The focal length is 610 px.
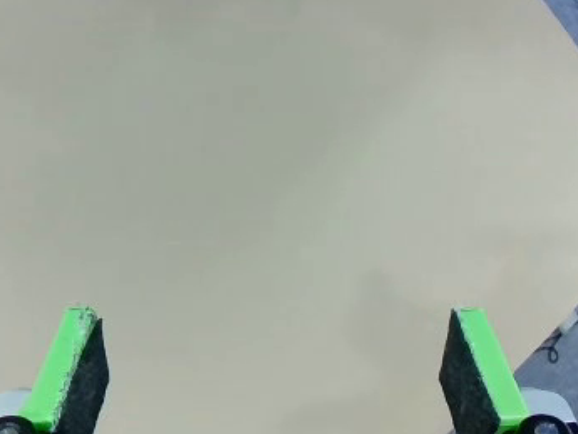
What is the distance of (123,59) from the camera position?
42.6cm

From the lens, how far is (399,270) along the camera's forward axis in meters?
0.450

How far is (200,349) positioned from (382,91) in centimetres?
23.7

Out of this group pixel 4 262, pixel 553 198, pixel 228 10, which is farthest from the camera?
pixel 553 198

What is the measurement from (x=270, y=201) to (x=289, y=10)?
5.89 inches

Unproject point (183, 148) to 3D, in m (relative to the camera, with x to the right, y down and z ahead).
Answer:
(-0.076, -0.049, 0.429)

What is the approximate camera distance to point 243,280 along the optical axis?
0.430 meters

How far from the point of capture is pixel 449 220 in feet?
1.511

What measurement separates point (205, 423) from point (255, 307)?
0.092 m

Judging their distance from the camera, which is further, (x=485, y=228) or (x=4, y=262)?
(x=485, y=228)

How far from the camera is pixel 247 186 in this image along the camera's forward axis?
1.427 ft

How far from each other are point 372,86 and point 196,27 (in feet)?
0.465

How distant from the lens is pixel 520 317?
46.6 centimetres

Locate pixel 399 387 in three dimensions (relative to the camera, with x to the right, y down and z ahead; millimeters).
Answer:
(85, 130, 444)

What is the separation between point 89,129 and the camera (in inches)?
16.48

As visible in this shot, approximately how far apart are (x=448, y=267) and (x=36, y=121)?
1.078ft

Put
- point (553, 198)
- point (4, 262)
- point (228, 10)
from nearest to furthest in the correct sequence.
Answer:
1. point (4, 262)
2. point (228, 10)
3. point (553, 198)

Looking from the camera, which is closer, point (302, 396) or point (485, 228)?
point (302, 396)

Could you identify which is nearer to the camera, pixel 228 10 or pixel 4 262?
pixel 4 262

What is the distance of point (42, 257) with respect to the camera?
406 mm

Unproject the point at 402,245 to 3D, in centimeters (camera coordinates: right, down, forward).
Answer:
(8.6, 2.2, 45.2)

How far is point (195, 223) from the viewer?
427 millimetres

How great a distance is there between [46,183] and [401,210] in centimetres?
26.3
